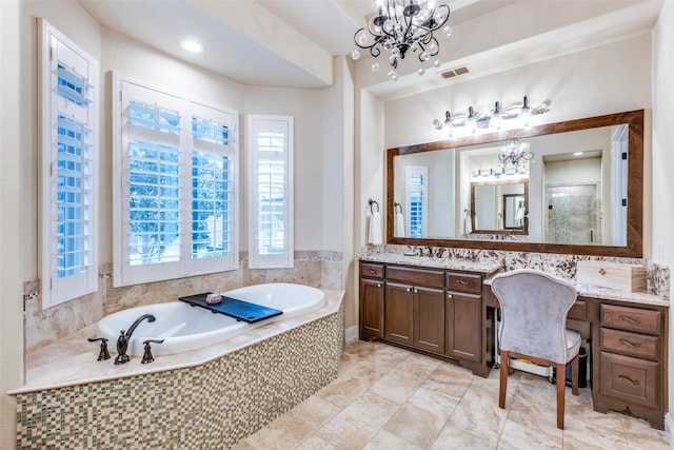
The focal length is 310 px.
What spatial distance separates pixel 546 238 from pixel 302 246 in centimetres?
245

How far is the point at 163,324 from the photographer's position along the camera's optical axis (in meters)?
2.57

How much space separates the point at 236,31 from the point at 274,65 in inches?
23.5

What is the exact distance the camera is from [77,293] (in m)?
2.15

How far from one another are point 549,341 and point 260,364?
1.95m

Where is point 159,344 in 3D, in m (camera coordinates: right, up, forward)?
(-1.04, -0.70, 1.80)

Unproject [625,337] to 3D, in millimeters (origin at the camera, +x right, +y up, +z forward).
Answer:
(1956, -765, 2088)

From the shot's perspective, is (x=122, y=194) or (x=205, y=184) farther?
(x=205, y=184)

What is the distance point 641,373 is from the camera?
80.0 inches

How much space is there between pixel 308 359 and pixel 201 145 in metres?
2.23

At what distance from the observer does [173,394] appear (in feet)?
5.46

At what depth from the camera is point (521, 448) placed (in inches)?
73.1

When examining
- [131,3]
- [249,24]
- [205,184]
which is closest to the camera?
[131,3]

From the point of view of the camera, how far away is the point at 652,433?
1967 mm

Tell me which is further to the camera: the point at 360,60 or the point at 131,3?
the point at 360,60

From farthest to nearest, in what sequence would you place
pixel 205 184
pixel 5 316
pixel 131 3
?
1. pixel 205 184
2. pixel 131 3
3. pixel 5 316

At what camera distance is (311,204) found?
3598mm

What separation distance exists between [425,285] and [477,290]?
0.48 m

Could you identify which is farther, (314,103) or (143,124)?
(314,103)

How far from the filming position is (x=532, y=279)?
209cm

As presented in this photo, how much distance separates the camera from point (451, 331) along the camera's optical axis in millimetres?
2855

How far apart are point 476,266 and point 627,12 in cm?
214

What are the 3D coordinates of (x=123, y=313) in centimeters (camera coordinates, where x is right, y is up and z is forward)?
(-161, -67, 233)
